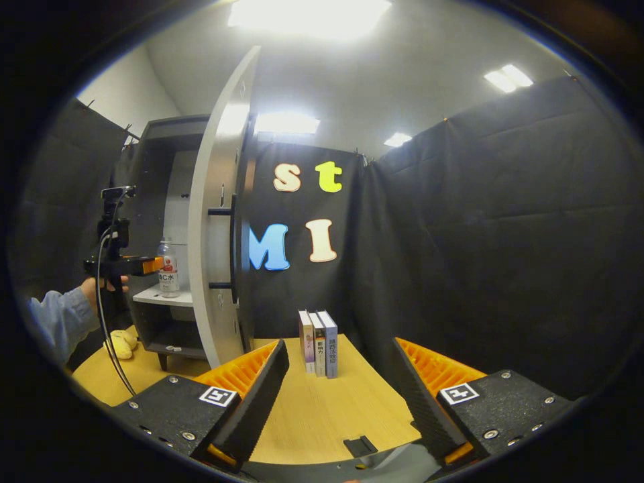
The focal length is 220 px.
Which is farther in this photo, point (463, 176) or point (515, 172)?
point (463, 176)

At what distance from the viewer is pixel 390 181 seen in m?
1.21

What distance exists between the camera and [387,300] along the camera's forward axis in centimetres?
110.7

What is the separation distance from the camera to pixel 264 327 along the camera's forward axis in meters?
1.19

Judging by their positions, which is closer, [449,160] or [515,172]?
[515,172]

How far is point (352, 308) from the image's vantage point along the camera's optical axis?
132.1 centimetres

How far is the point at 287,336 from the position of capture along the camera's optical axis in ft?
3.95

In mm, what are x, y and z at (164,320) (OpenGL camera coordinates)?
(-640, -346, -636)

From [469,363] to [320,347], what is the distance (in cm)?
60.5

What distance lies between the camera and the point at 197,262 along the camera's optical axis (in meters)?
0.20

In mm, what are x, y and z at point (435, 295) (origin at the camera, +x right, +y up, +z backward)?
(489, -267, -822)

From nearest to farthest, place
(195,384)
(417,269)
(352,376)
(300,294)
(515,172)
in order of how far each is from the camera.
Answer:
(195,384)
(515,172)
(352,376)
(417,269)
(300,294)

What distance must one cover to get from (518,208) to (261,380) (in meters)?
0.81

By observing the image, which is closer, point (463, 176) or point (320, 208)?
point (463, 176)

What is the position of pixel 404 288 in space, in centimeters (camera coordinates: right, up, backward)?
(41.3, -26.5, -100.4)

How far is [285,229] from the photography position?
52.13 inches

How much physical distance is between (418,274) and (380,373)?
0.72 metres

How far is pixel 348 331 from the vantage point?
1295mm

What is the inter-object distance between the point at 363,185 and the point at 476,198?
0.91 meters

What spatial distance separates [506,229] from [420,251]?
449mm

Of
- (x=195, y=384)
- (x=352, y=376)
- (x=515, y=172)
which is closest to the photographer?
(x=195, y=384)

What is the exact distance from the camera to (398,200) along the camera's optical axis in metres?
1.13

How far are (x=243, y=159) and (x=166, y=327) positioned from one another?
2.461 ft
